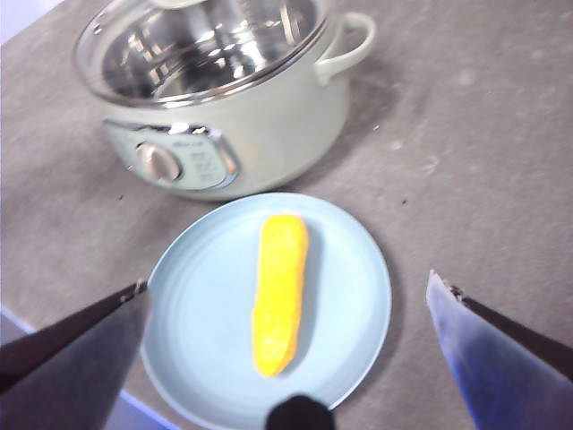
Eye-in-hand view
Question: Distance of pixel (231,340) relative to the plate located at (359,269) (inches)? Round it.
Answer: 5 inches

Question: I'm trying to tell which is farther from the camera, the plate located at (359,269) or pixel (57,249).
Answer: Pixel (57,249)

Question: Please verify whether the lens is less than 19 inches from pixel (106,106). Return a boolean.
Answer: True

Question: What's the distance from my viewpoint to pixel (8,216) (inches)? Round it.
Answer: 18 inches

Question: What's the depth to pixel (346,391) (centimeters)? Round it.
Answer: 27 centimeters

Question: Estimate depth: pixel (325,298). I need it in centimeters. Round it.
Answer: 33 centimeters

